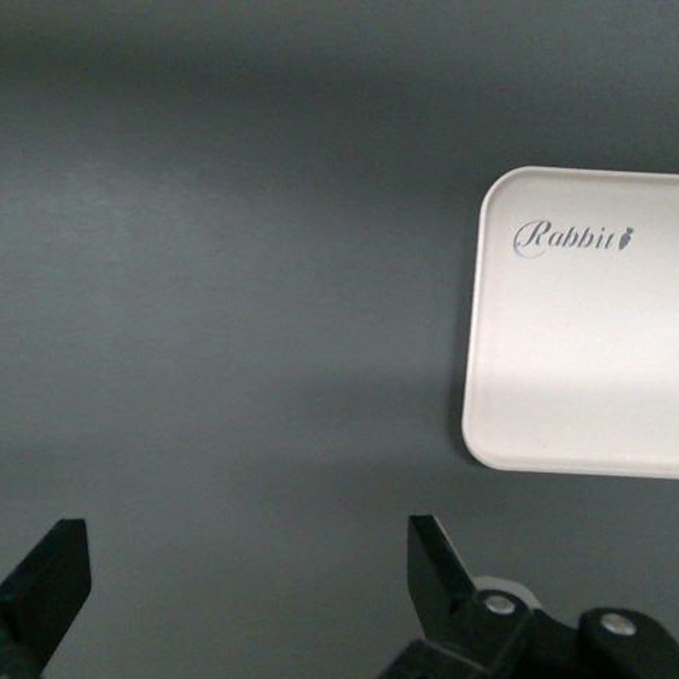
| fingertips to the tray at (604, 341) along approach axis | 25.3 cm |
| the tray at (604, 341) left or right of hand | right |
| the tray at (604, 341) above/below tool axis (wrist cam) | up 4.3 cm |
